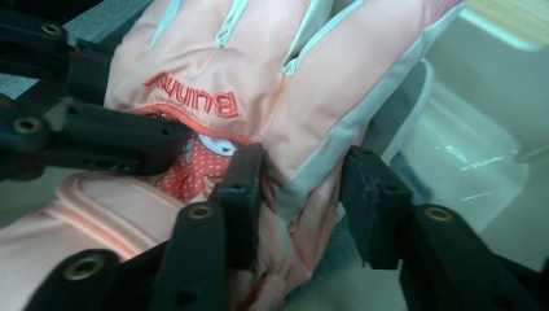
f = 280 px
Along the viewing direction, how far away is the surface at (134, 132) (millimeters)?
80mm or so.

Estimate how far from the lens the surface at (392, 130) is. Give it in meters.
Its depth is about 0.142m.

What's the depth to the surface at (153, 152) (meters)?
About 0.087m.

